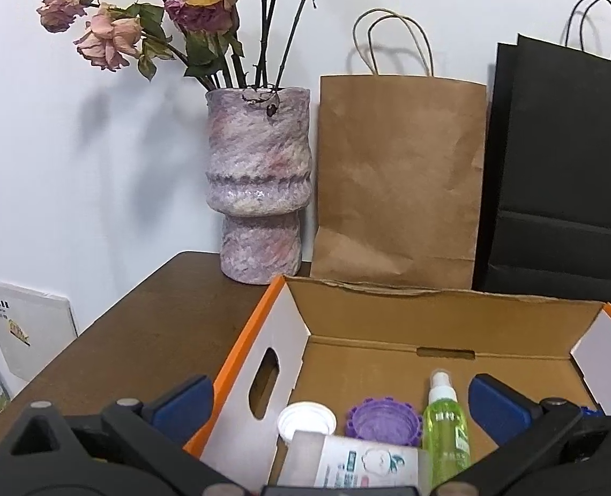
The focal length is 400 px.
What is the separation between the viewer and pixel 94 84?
582 millimetres

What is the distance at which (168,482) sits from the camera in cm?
6.1

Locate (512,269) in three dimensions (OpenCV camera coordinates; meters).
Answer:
(0.235, 0.021, 0.412)

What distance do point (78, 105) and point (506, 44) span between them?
677 mm

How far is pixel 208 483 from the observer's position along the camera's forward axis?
60 millimetres

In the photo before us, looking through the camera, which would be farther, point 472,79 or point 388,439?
point 472,79

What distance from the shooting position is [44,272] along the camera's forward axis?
760 mm

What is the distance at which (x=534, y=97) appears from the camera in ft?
1.158

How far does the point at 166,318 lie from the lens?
0.425m

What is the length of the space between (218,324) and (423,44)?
1.388 ft

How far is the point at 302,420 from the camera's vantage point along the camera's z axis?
0.857ft

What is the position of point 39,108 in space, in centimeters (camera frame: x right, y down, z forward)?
(-52.5, -28.1, 62.3)

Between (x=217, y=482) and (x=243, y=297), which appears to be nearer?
(x=217, y=482)

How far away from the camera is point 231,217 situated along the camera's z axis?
48.5 centimetres

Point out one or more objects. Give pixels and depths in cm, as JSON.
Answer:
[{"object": "table", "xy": [142, 329], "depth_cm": 40.4}, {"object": "labelled white pack", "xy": [357, 465], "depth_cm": 19.4}, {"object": "cardboard box", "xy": [452, 351], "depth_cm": 36.4}, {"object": "vase", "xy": [259, 190], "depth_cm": 44.5}]

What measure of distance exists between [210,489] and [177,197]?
0.601 meters

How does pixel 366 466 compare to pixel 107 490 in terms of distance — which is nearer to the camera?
pixel 107 490

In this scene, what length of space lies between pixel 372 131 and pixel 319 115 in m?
0.076
